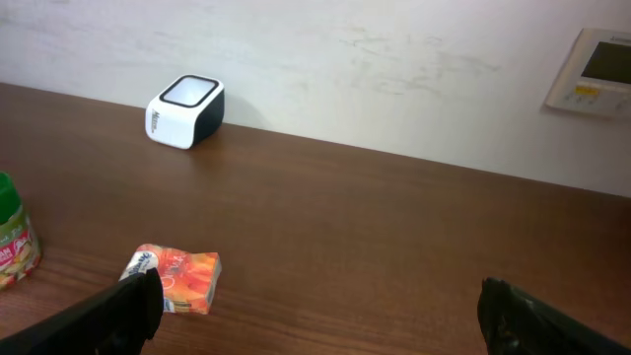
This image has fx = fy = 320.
Input: After mirroring the image left-to-right, would the green jar sit to the left or right of the packet at column 189, row 270?
Output: Right
Input: Suppose the green jar was the goal and the gripper had been traveling to the right as the camera sees it. Has it stopped short or overshot?
Output: Overshot
Input: After a left-right mirror of this image, would the packet at column 189, row 270 sit in the right or left half?
Output: Right
